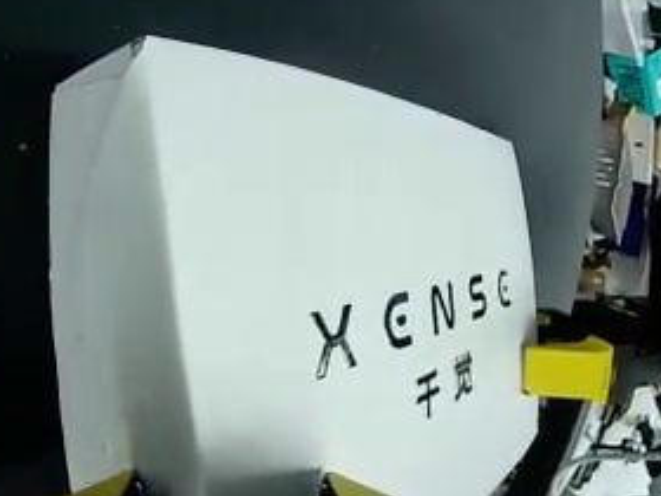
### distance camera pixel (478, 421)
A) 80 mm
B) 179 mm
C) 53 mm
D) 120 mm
B

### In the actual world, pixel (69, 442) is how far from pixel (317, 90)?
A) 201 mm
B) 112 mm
B

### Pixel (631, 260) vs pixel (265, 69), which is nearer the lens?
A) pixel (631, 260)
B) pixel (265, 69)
B

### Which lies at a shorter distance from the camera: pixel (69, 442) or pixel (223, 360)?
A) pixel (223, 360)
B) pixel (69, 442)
A

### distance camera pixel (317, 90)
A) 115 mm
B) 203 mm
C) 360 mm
A

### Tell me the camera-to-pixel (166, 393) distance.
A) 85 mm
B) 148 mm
A

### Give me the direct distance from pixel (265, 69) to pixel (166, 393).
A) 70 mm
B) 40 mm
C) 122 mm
A

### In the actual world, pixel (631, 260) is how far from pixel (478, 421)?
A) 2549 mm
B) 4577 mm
B

